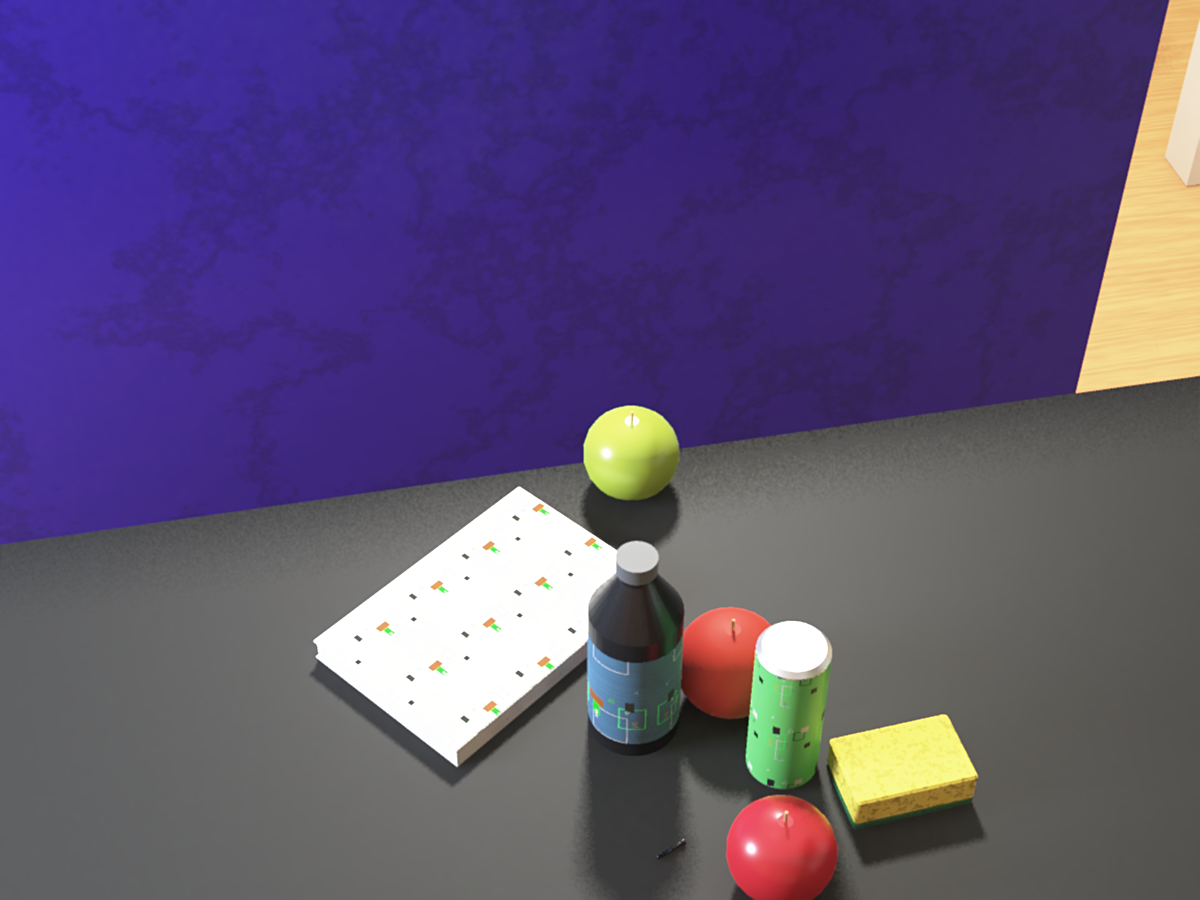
- the depth at the bottle at (634, 655)?
A: 6.1ft
B: 4.3ft
- B
- the depth at the can at (788, 704)?
A: 1.0ft
B: 1.6ft
C: 2.6ft
D: 4.3ft
- D
- the depth at the book at (475, 625)?
A: 4.8ft
B: 8.0ft
C: 13.5ft
- A
- the depth at the sponge at (901, 771)?
A: 9.6ft
B: 4.4ft
C: 2.0ft
D: 0.9ft
- B
- the depth at the surface at (1044, 353)?
A: 10.3ft
B: 6.7ft
- B
- the depth at the surface at (934, 4)?
A: 12.4ft
B: 8.3ft
C: 5.6ft
D: 3.8ft
- C
- Can you tell me whether the surface at (606, 601) or the surface at (677, 574) is closer to the camera?
A: the surface at (677, 574)
B: the surface at (606, 601)
- B
